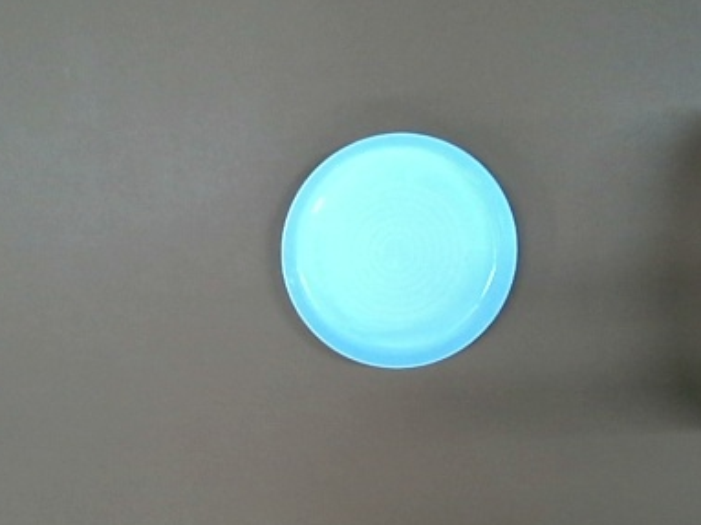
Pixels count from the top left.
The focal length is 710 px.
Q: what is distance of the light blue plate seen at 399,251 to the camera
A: roughly 580 mm
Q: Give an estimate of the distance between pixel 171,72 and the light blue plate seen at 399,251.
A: roughly 233 mm
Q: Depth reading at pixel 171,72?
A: roughly 577 mm
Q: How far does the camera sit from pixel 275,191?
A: roughly 583 mm
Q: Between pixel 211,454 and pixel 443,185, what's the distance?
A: roughly 299 mm
